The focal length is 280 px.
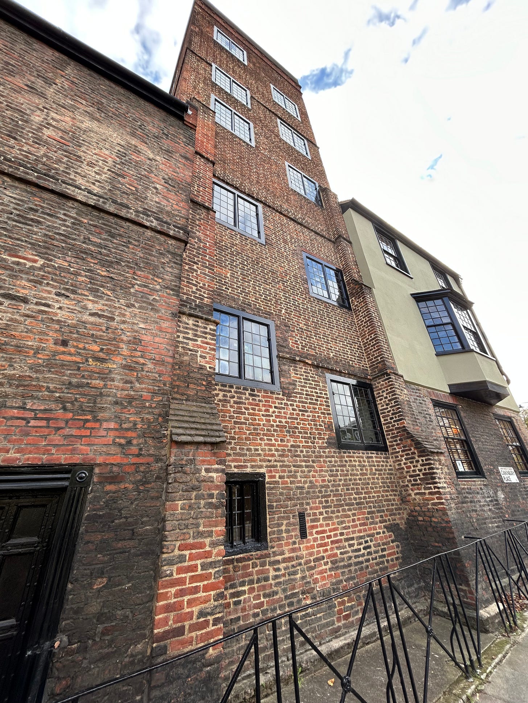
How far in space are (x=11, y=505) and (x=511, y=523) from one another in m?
10.4

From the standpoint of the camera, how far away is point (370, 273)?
9.34m

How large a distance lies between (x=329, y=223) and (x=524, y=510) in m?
10.9

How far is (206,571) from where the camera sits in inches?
114

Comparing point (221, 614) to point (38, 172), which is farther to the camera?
point (38, 172)

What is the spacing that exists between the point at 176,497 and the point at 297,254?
7080mm

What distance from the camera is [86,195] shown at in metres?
4.17

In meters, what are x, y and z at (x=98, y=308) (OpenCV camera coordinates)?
(-2.11, -0.55, 3.60)

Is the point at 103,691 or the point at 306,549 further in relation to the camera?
the point at 306,549

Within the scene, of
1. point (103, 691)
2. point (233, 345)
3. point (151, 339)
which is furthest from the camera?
point (233, 345)

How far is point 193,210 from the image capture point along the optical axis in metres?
5.95

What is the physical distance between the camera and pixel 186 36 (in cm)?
1159

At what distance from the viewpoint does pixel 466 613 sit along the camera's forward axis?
5.14 meters

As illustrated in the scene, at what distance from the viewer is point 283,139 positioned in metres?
11.3

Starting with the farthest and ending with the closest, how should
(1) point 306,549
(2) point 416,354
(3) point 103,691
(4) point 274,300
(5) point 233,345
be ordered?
(2) point 416,354 > (4) point 274,300 > (5) point 233,345 > (1) point 306,549 > (3) point 103,691

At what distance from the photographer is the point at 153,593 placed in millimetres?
2752

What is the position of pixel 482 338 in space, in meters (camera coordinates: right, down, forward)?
(8.99, -0.54, 11.61)

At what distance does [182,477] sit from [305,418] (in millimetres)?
3175

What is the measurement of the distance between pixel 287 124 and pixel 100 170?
35.7 feet

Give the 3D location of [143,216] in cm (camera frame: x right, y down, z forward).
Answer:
(-195, -219, 457)

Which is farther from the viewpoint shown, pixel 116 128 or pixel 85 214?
pixel 116 128

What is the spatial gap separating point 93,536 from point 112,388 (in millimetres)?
1478

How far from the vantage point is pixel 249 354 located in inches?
227
